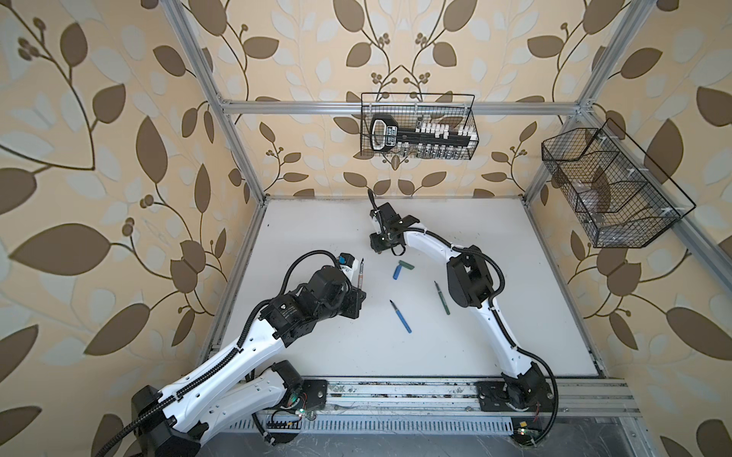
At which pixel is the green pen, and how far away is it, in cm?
(448, 312), 89.9 cm
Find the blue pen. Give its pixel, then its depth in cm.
(401, 317), 88.5 cm
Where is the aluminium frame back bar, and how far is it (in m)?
(226, 107), 0.930 m
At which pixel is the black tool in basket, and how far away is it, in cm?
(386, 133), 84.6 cm
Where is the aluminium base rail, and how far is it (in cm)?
(495, 399), 74.1 cm
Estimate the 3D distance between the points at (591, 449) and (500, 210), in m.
0.78
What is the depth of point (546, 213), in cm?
116.4
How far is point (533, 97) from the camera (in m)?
0.92
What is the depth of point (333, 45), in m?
0.80
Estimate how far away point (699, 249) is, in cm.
56.8
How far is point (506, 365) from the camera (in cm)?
65.8
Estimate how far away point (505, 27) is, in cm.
77.1
